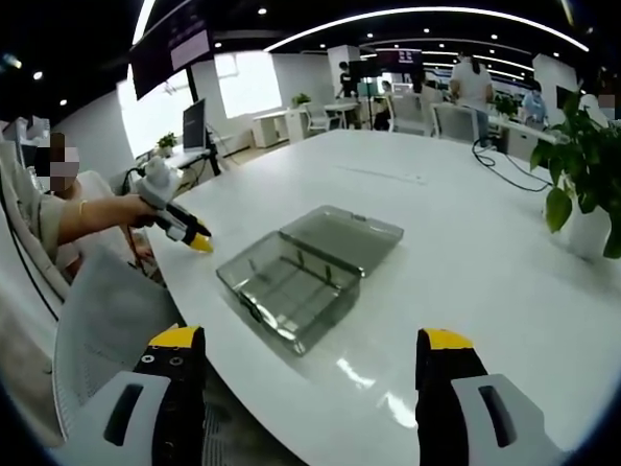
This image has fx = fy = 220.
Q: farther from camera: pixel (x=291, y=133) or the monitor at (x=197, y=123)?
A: pixel (x=291, y=133)
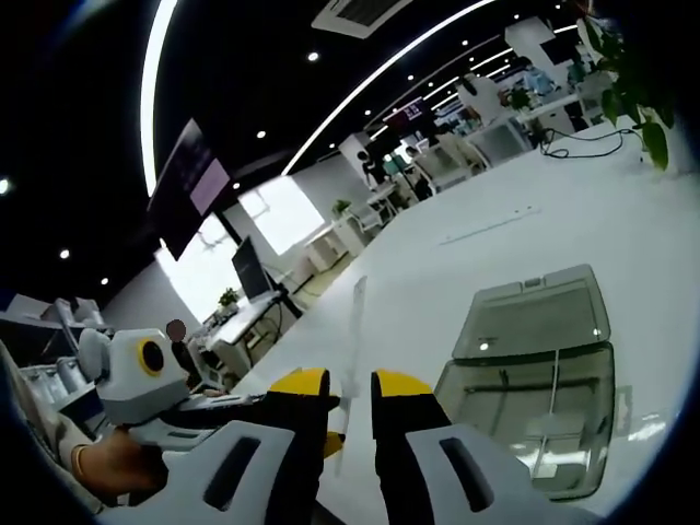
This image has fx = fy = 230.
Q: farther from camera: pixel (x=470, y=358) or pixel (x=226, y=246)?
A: pixel (x=226, y=246)
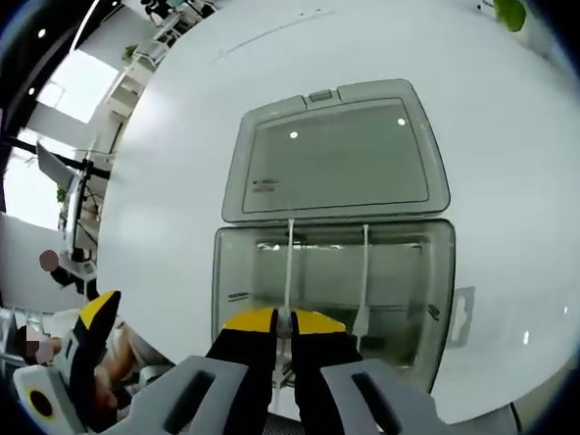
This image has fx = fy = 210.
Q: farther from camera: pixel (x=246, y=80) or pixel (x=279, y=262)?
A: pixel (x=246, y=80)
